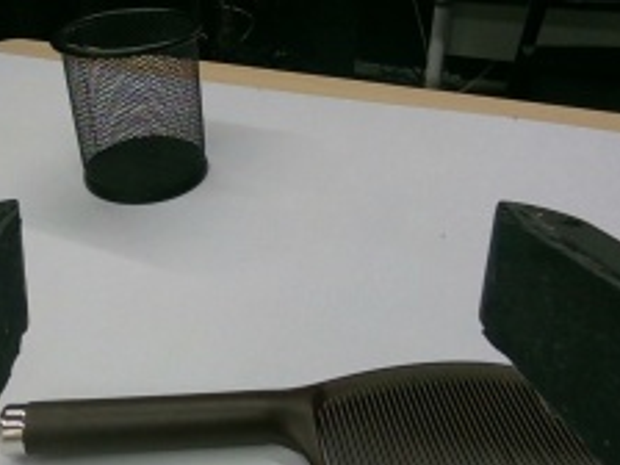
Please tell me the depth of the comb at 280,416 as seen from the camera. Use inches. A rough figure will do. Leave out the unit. 9
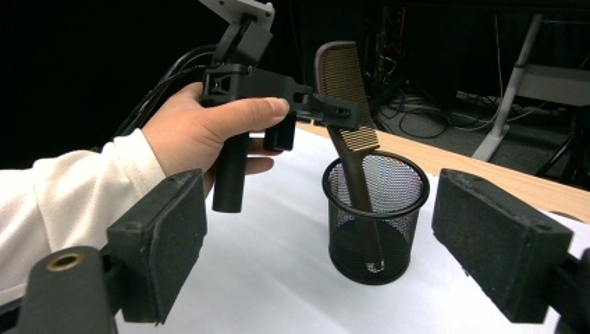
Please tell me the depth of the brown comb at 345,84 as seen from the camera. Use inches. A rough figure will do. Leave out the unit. 11
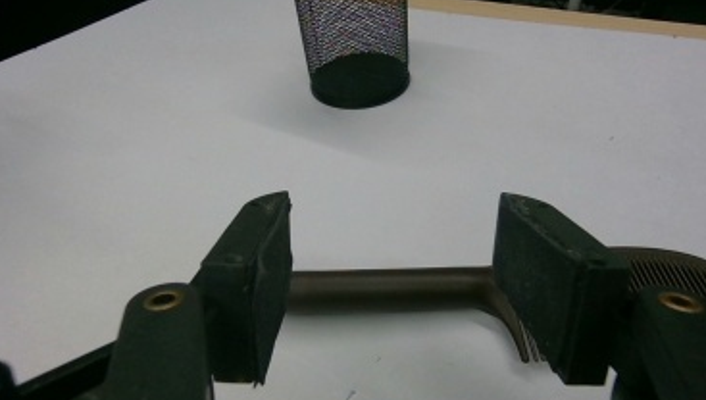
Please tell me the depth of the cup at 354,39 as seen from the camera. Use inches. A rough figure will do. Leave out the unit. 11
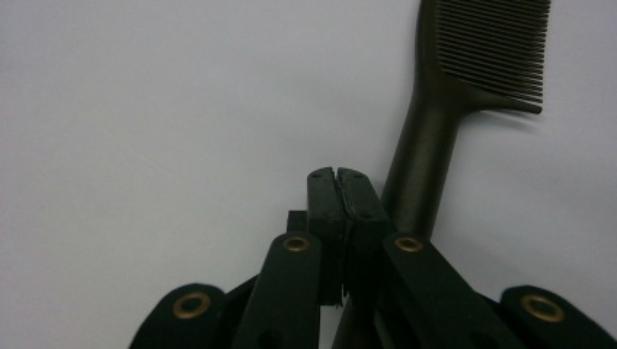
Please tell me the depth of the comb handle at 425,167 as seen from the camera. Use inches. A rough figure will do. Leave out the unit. 4
